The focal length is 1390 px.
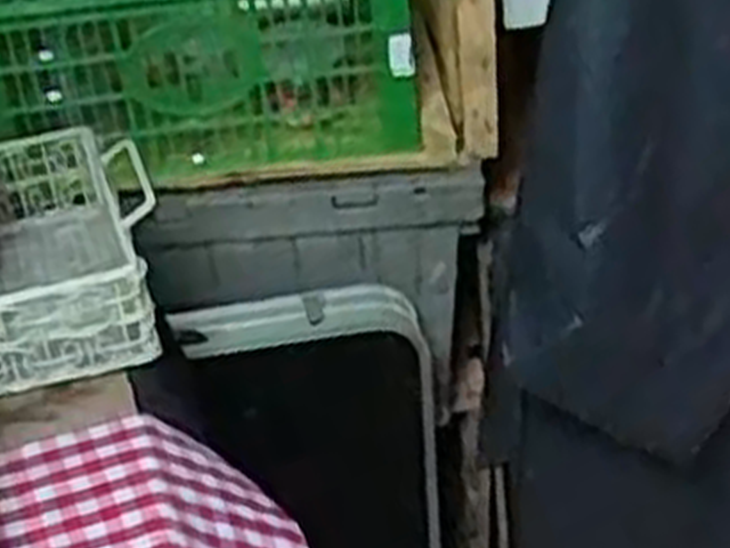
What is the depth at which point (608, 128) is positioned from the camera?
4.092 feet

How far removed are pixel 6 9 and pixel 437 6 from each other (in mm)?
364

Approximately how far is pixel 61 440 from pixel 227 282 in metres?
0.393

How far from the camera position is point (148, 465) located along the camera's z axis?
0.875m

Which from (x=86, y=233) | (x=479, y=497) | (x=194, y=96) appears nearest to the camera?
(x=86, y=233)

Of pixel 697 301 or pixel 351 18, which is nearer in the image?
pixel 351 18

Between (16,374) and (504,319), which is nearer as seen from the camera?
(16,374)

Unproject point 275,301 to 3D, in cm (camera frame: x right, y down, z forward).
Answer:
(-8.1, 2.5, 126.3)

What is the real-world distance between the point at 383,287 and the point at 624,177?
0.239 meters

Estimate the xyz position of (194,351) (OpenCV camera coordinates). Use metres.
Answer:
(-0.151, 0.069, 1.234)

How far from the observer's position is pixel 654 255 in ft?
4.334

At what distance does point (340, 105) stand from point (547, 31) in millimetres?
197

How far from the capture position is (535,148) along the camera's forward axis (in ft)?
4.184

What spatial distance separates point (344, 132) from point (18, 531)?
57.6cm

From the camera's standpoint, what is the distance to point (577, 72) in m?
1.232

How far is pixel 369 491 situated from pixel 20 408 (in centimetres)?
55.4

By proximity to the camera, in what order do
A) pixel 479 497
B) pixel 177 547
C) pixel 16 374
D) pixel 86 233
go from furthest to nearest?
pixel 479 497 → pixel 86 233 → pixel 16 374 → pixel 177 547

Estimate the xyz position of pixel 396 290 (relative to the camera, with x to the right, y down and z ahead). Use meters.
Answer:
(0.029, 0.016, 1.286)

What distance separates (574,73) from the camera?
48.59 inches

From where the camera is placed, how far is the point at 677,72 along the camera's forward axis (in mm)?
1213

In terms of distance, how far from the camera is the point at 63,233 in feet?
3.723

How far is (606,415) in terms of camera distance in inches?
55.76

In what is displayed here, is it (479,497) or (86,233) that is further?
(479,497)
